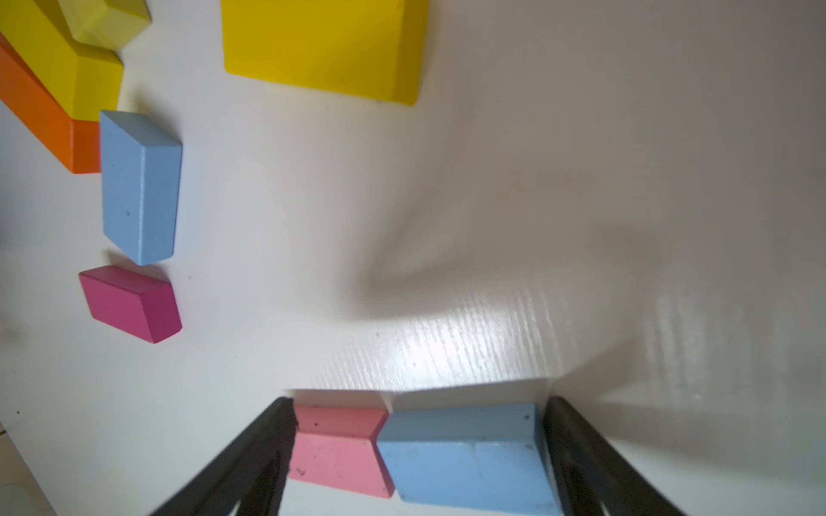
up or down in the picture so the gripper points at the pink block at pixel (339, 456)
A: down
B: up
A: down
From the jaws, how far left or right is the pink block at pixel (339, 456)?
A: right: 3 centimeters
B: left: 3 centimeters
B: left: 3 centimeters
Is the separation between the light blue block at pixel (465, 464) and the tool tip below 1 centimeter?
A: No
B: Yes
A: No
